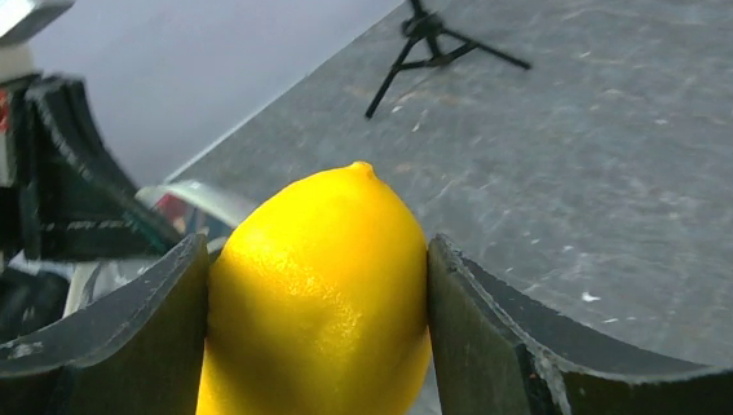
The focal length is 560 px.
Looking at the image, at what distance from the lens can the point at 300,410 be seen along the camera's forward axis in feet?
0.40

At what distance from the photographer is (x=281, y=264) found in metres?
0.13

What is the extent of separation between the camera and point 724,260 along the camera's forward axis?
0.40 metres

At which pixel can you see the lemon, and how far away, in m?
[317,316], 0.122 m

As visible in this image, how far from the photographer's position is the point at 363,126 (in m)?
0.65

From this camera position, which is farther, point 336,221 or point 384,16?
point 384,16

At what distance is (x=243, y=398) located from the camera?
12.6 centimetres

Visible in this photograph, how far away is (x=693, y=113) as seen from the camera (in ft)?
1.59

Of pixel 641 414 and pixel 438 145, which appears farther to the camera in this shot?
pixel 438 145

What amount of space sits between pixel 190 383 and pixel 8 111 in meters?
0.22

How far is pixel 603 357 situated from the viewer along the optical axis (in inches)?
2.85

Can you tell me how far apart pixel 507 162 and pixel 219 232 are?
1.050 feet

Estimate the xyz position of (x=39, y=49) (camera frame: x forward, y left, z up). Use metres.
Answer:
(0.661, 0.410, 0.198)

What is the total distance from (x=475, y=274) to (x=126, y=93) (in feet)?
2.43

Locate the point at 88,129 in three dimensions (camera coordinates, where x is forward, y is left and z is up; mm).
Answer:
(303, 157, 44)

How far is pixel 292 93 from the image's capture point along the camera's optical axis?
2.494ft

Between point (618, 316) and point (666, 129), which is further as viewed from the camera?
point (666, 129)

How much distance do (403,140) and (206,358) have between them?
0.50 m
